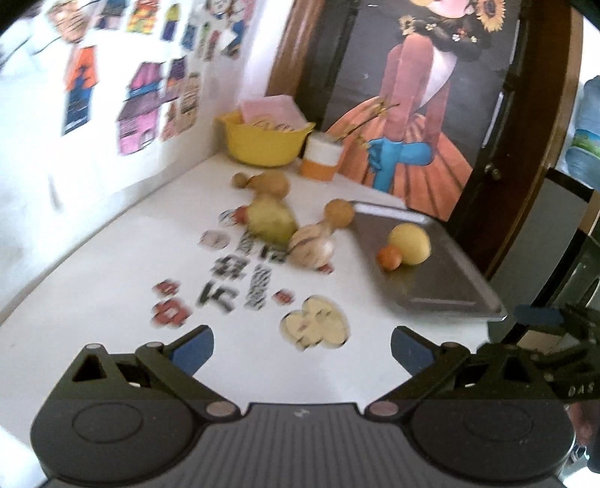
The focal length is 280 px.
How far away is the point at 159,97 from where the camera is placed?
267mm

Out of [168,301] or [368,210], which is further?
[368,210]

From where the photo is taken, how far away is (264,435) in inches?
1.94

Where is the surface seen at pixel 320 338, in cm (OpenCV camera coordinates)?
(1.6, 6.7, 23.0)

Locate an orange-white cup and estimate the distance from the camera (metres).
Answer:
(322, 157), 0.573 metres

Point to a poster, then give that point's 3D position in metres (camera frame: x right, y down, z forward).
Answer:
(412, 112), at (0.385, -0.510, 0.808)

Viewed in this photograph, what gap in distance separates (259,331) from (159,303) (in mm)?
88

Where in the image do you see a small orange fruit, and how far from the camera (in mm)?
[389,257], 351 mm

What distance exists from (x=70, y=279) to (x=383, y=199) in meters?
0.642

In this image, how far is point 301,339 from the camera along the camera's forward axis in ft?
0.736

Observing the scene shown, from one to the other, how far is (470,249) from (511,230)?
0.241m

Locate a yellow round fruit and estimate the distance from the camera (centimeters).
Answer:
[409, 244], 35.8 centimeters

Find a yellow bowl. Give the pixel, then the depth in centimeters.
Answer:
(262, 144), 52.6 centimeters

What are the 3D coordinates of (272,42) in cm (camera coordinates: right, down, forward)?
(-7.6, -56.0, 55.1)

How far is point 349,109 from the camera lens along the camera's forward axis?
828 mm

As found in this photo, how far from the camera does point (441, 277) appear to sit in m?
0.377

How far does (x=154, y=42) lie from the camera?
0.662 ft

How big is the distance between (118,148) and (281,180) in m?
0.247

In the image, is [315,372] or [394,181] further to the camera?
[394,181]

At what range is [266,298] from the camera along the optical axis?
0.253 m

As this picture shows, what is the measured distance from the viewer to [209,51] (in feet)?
1.173

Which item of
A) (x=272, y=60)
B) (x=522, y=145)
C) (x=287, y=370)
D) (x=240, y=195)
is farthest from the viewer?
(x=522, y=145)

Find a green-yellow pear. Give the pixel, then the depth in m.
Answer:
[270, 221], 0.313 m
